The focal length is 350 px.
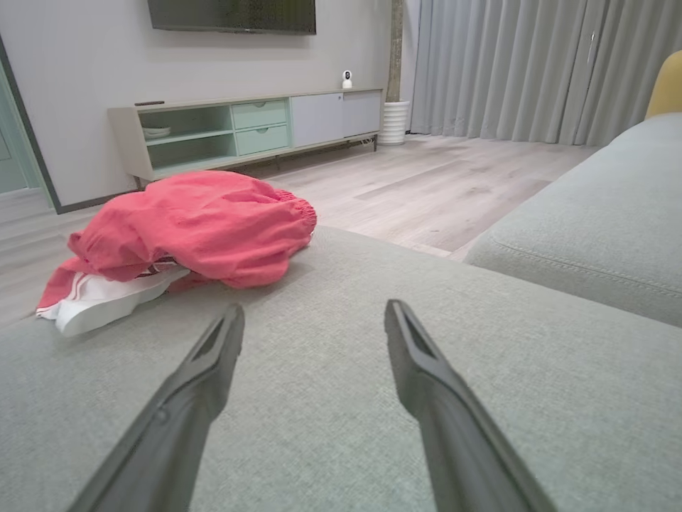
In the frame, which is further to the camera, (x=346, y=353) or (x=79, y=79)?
(x=79, y=79)

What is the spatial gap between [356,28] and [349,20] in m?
0.092

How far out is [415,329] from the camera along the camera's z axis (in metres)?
0.093

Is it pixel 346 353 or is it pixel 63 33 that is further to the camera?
pixel 63 33

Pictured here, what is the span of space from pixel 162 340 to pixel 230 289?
0.081m

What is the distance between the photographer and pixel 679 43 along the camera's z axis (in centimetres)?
261.6

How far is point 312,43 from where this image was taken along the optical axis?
2.804 metres

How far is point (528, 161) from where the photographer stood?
2.609m

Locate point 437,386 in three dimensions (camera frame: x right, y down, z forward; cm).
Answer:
(2.1, 2.8, 7.6)

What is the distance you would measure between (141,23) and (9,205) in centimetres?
145.2

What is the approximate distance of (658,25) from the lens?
104.62 inches

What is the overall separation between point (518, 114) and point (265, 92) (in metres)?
2.294

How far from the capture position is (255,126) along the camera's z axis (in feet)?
7.338

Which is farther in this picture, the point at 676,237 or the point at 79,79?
the point at 79,79

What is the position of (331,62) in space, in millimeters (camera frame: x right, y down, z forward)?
(-86, -1576, 2985)

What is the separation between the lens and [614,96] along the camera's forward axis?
2.947 metres

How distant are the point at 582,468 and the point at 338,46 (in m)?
3.375

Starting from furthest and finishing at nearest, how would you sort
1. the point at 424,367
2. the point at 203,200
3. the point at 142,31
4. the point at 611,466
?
the point at 142,31 > the point at 203,200 > the point at 611,466 > the point at 424,367

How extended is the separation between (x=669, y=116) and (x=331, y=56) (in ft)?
7.363

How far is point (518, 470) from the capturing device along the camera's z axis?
5.8cm

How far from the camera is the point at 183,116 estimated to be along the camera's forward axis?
197.6 cm

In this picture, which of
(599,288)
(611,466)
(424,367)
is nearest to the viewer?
(424,367)

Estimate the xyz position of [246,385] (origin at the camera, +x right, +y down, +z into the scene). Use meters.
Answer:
(-0.059, 0.081, 0.209)
